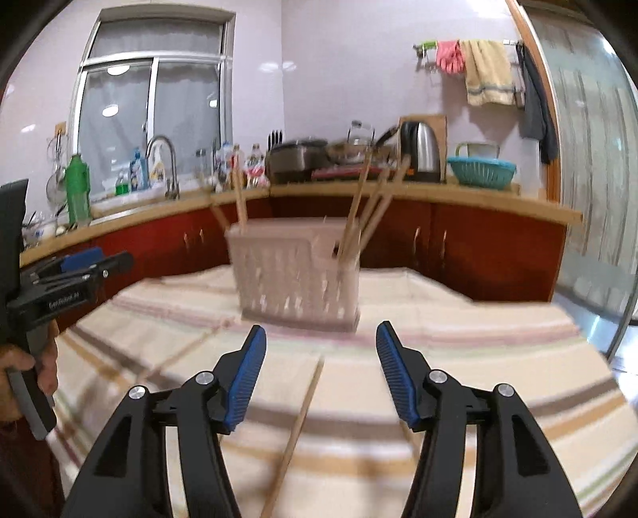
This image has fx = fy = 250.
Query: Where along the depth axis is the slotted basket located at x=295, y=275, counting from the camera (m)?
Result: Depth: 0.308 meters.
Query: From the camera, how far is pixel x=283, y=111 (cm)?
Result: Somewhere near 157.5 centimeters.
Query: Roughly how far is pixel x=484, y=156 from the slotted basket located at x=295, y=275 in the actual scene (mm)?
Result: I'd say 866 millimeters.
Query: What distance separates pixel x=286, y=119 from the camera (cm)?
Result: Pixel x=286, y=119 sits about 158.6 centimeters away.
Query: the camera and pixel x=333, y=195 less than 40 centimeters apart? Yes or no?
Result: No
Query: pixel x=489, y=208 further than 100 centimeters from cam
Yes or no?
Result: No
